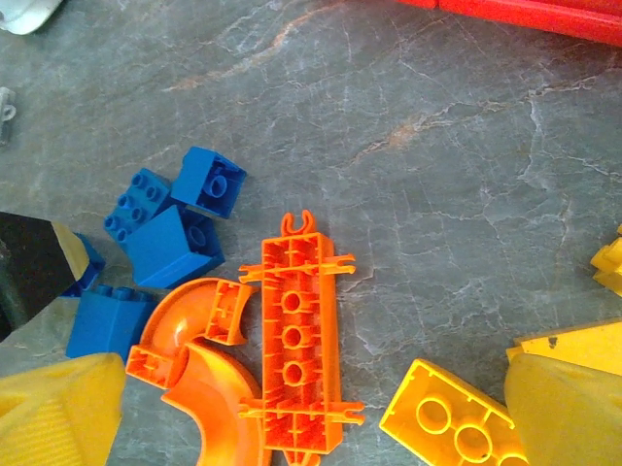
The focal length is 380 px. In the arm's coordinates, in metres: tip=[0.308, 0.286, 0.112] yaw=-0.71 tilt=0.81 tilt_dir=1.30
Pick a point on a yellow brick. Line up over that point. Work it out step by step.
Yellow brick: pixel (451, 417)
Going straight down, the gripper lands at: (399, 353)
Offset right in the picture ≈ 0.022 m
Offset up in the picture ≈ -0.023 m
Picture right, in the arm's axes = (cos(yaw), sin(yaw)) = (cos(-0.71), sin(-0.71)) = (0.758, -0.652)
Picture up, in the arm's axes = (-sin(yaw), cos(yaw)) = (0.652, 0.758)
Move = offset right × picture right + offset up × picture up = 0.022 × (0.758, -0.652) + (-0.023) × (0.652, 0.758) = (0.002, -0.032) m
Goal = tip + move = (0.308, 0.286) + (0.002, -0.032) = (0.310, 0.254) m
Length of the move = √(0.002² + (-0.032)²) = 0.032 m
Lined up to begin with (within 0.02 m)? 0.032 ≥ 0.02, so no
